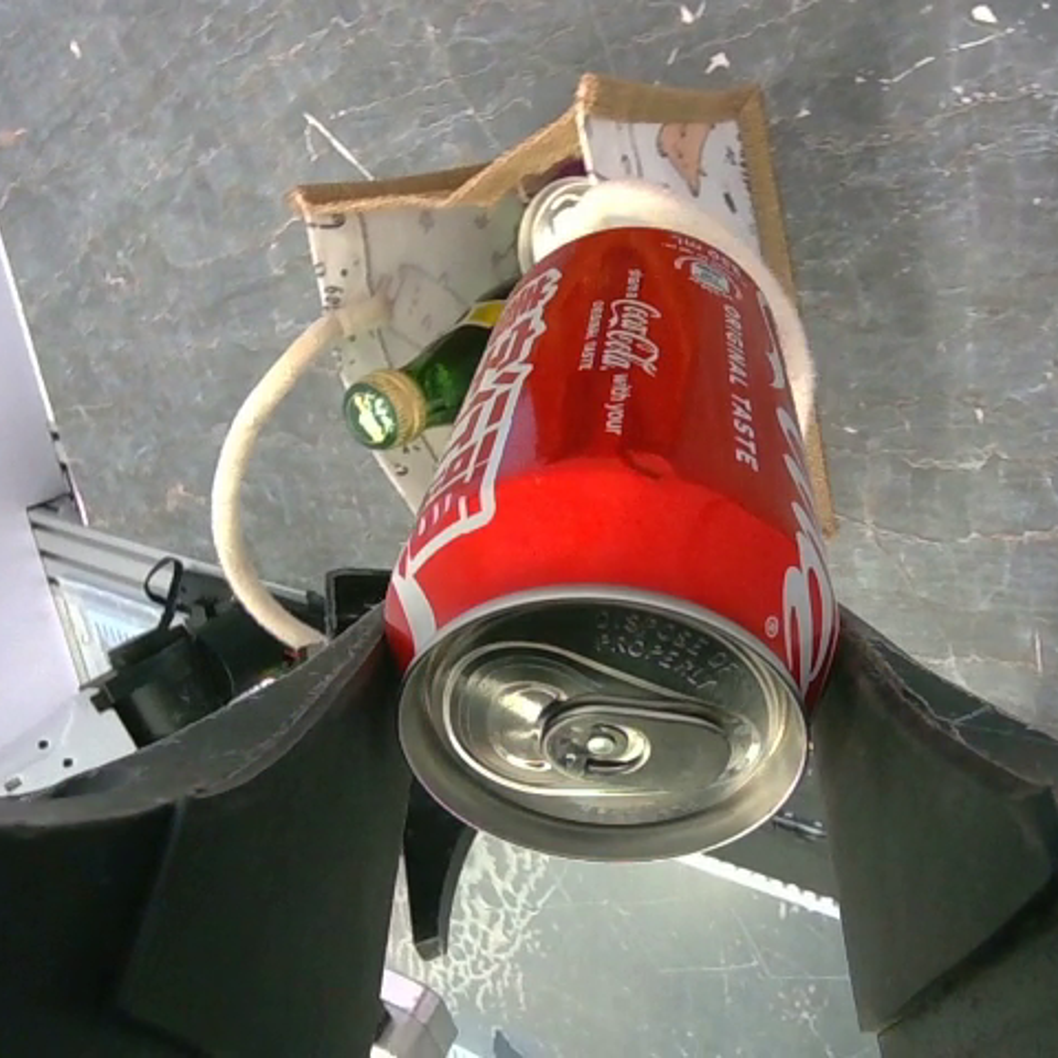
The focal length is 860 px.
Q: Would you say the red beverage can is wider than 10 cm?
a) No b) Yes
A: a
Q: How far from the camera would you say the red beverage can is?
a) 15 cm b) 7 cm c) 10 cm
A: c
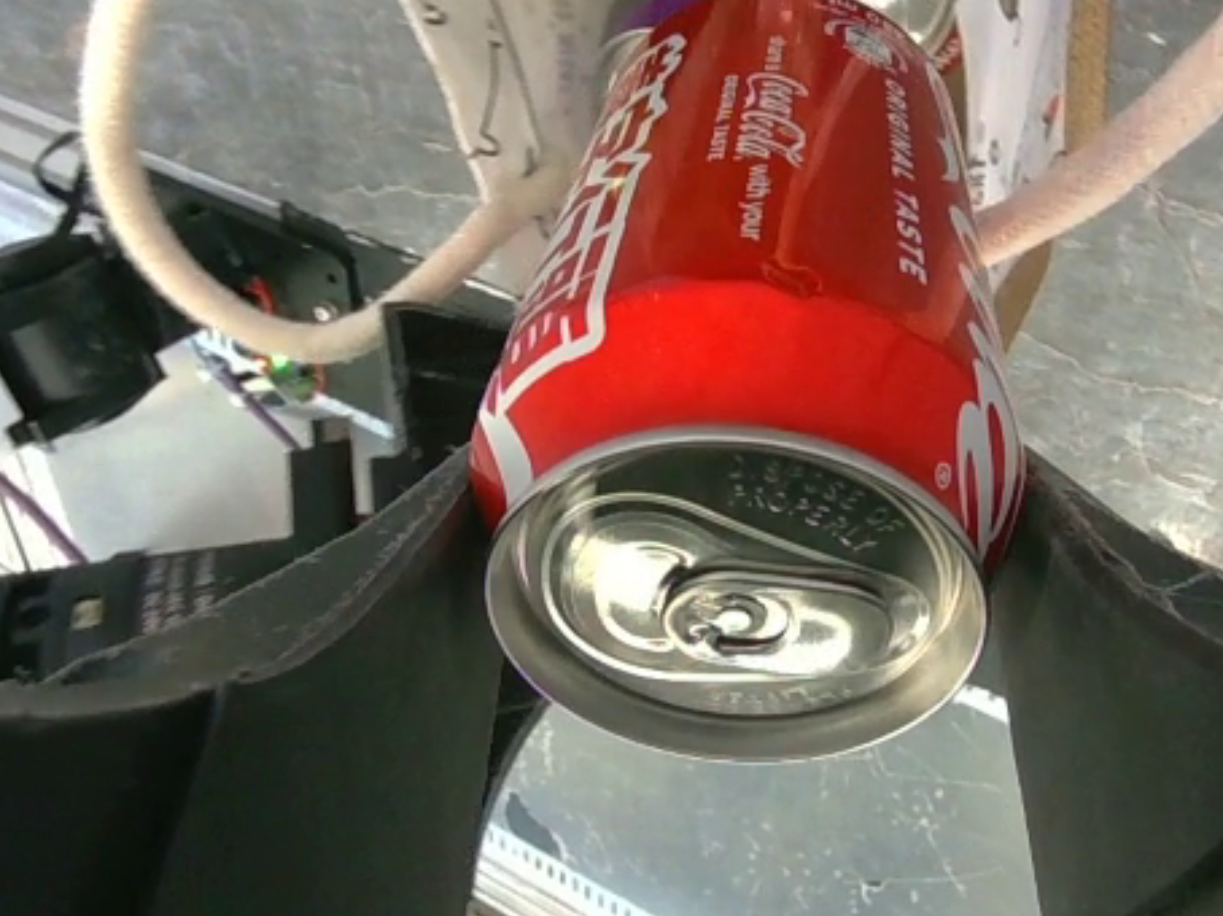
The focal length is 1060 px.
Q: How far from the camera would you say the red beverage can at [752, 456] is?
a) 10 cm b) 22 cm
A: a
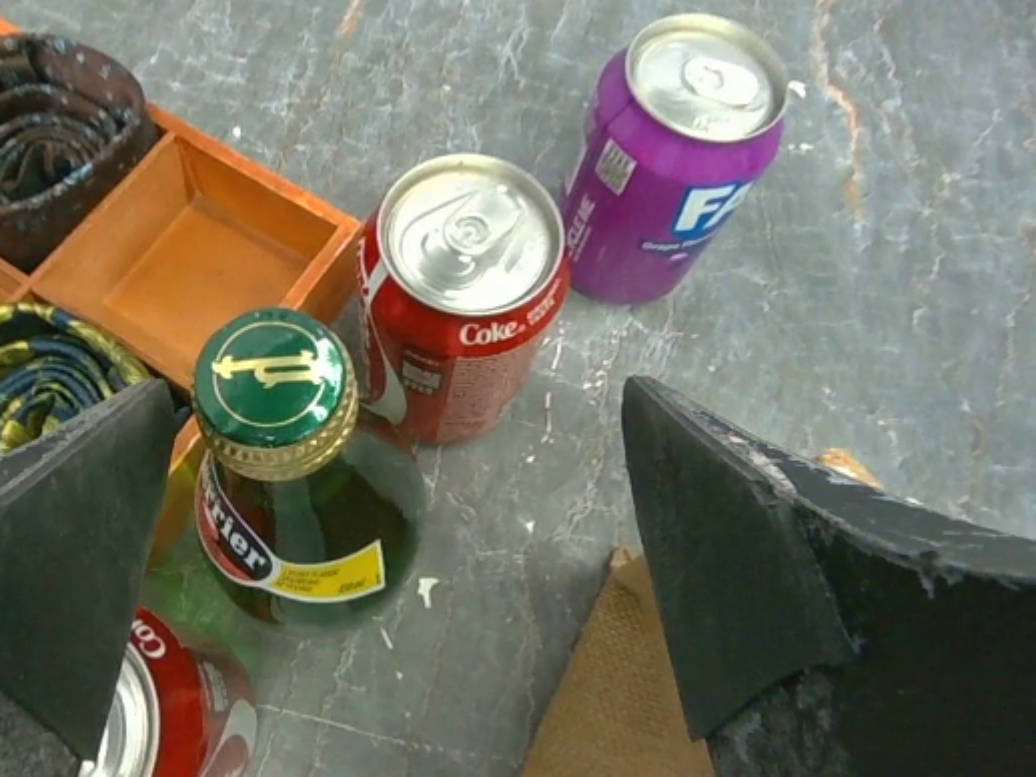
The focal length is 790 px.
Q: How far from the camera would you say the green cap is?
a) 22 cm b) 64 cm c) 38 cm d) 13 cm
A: d
